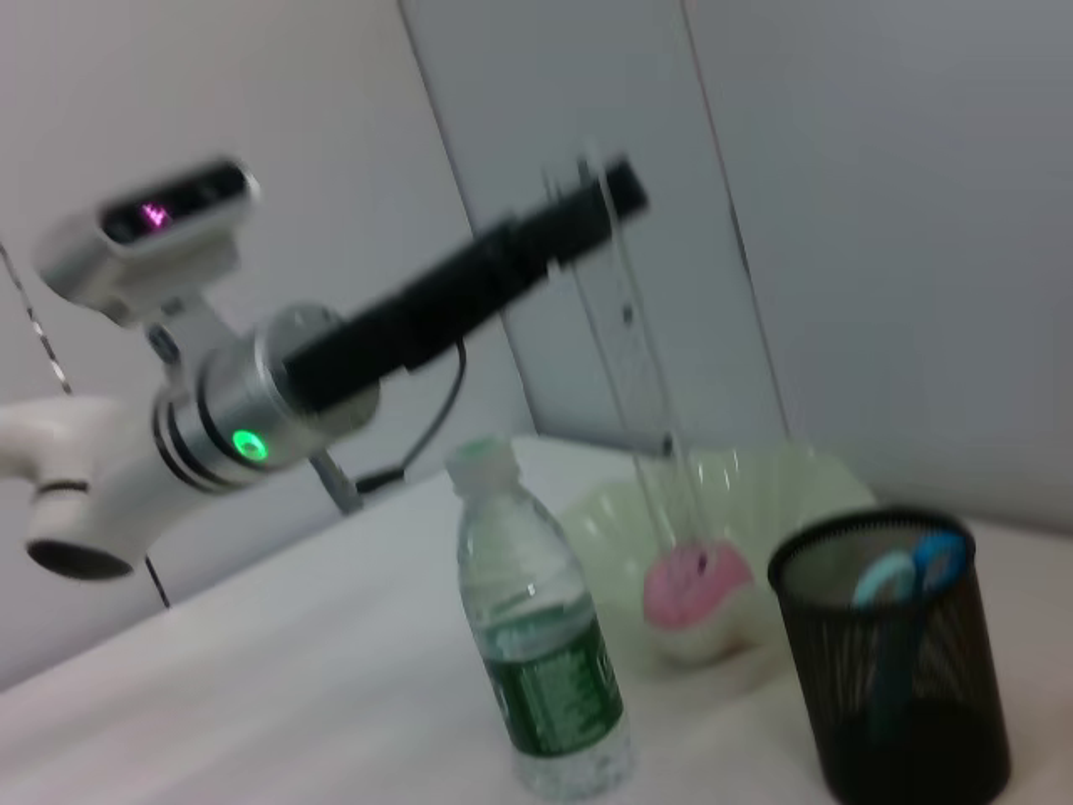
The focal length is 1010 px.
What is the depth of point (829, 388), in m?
0.700
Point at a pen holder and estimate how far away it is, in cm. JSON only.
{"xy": [897, 688], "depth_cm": 40.0}
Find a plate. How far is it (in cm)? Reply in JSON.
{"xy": [807, 477], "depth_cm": 64.7}
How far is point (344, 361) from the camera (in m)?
0.430
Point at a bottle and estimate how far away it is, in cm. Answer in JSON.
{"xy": [542, 656], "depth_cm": 46.7}
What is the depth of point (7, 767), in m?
0.700
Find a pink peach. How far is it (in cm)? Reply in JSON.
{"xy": [701, 589], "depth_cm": 55.3}
